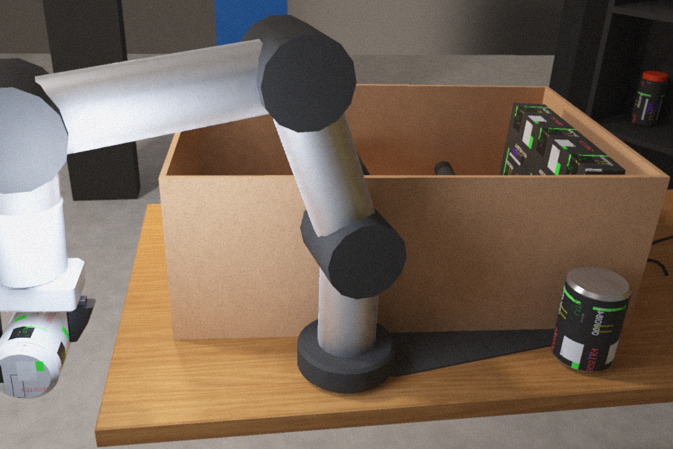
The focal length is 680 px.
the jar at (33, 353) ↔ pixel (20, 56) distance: 4.97 m
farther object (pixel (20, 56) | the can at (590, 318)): pixel (20, 56)
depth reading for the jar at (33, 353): 0.61 m
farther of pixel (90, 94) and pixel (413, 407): pixel (413, 407)
